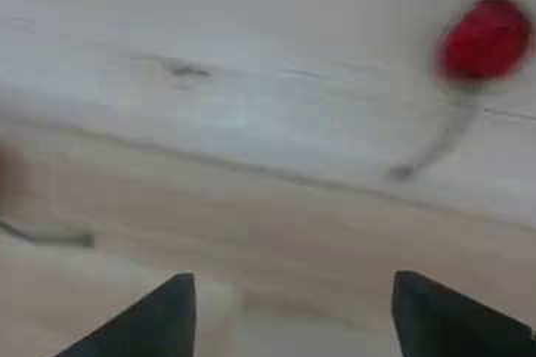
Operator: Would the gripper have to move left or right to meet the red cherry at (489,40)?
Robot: Right!
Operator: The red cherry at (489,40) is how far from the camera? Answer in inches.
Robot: Maybe 5.0 in.
